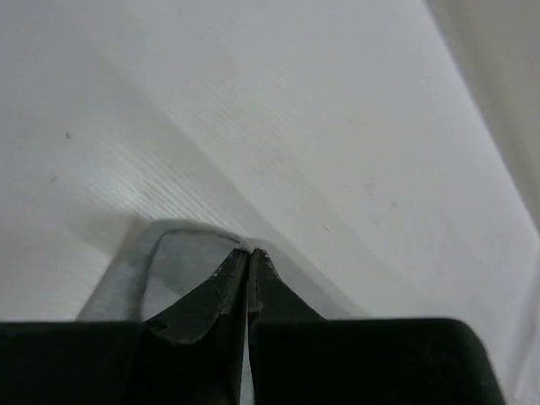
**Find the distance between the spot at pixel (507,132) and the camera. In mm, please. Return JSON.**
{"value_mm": 518}

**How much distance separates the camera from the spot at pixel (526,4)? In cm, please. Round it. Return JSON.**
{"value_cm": 38}

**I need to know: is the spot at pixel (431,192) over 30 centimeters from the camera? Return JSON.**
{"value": true}

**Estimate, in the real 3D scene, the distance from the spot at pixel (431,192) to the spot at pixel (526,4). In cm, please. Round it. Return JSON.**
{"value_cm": 21}

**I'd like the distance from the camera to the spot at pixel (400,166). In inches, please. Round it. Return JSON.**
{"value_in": 15}

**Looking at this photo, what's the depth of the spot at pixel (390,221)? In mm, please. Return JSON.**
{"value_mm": 379}

